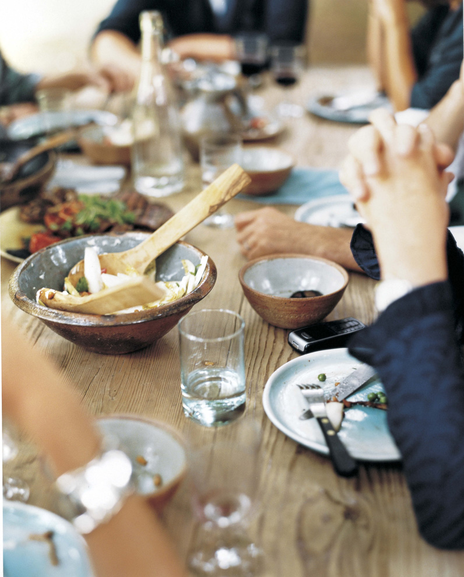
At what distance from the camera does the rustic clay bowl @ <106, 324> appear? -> Around 0.891 meters.
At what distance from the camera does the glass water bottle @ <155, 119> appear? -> Around 1.502 meters.
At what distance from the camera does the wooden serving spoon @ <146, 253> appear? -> Around 1.055 meters.
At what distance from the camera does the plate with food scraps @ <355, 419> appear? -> Around 0.858 meters.
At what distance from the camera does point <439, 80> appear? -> Around 1.635 meters.
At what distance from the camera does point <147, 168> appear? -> Around 1.503 meters.
